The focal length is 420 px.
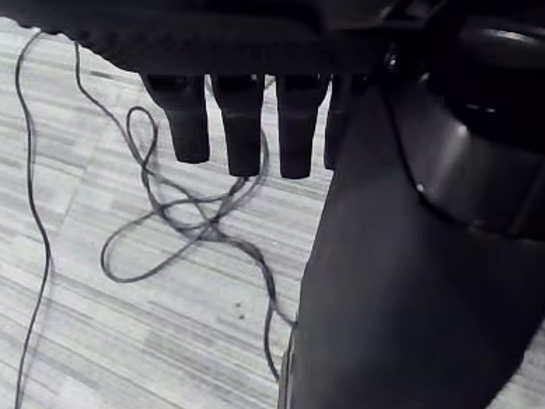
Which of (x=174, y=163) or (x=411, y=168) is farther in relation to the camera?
(x=174, y=163)

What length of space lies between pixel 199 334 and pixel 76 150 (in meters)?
0.454

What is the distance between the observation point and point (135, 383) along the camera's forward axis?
2.252 ft

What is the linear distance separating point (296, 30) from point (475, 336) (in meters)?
0.054

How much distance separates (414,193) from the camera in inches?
2.36

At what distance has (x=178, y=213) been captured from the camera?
74.1 centimetres

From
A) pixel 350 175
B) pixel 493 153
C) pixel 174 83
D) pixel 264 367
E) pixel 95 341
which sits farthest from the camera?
pixel 95 341

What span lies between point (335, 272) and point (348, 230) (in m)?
0.011

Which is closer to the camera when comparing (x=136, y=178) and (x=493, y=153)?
(x=493, y=153)

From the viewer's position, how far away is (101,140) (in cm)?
85.0

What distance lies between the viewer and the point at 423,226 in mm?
61

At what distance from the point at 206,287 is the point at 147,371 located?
6.21 inches

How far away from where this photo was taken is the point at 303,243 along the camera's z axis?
2.109ft

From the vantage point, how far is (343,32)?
62 millimetres

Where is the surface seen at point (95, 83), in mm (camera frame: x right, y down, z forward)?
(-358, -247, 898)

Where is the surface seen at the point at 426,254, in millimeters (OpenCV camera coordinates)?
(23, 7, 62)

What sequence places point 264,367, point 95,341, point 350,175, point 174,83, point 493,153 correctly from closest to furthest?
point 493,153, point 350,175, point 174,83, point 264,367, point 95,341

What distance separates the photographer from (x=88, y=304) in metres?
0.758

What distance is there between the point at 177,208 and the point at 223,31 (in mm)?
702

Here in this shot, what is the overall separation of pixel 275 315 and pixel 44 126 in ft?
2.103

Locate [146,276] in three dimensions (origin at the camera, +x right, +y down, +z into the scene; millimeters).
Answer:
(-210, 120, 732)

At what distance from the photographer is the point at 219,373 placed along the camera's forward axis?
25.17 inches
